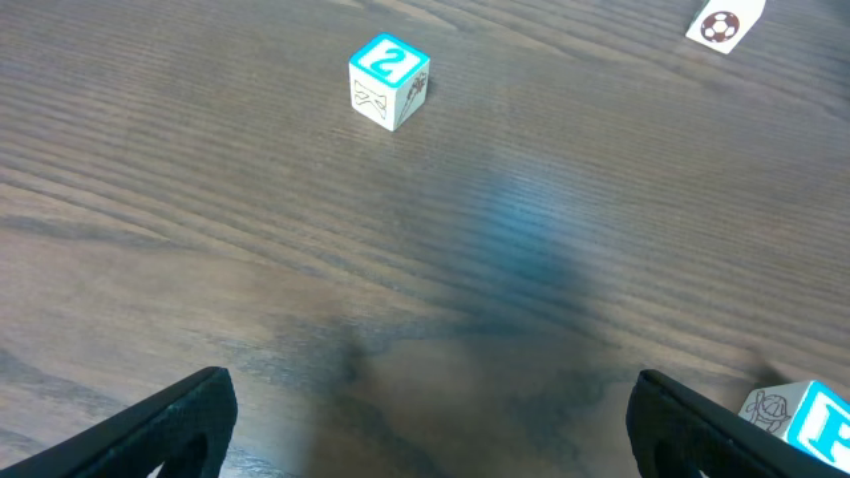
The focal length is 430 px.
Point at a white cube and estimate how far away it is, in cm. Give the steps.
Position in the image: (388, 67)
Edge pixels: (351, 58), (423, 101)
Size in pixels = √((423 - 351)² + (101 - 58)²) = 84 px
Actual size ≈ 4.3 cm
Depth = focal length · actual size / size in pixels = 430 · 4.3 / 84 = 22.0 cm
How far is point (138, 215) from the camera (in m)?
0.193
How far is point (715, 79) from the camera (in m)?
0.275
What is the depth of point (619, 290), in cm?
20.0
